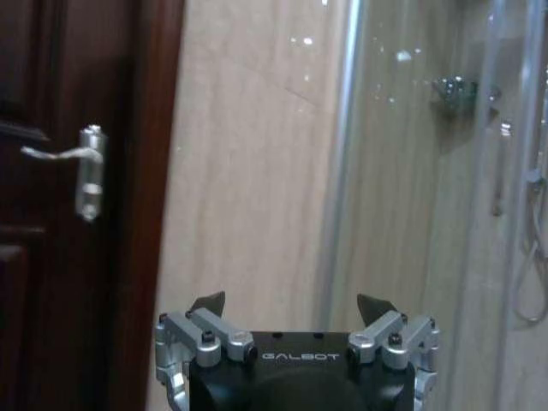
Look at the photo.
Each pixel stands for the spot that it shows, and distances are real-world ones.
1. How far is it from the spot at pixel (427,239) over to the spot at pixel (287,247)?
roughly 957 millimeters
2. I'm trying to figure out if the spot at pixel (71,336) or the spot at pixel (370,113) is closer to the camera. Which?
the spot at pixel (71,336)
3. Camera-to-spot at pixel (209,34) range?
roughly 606 millimeters
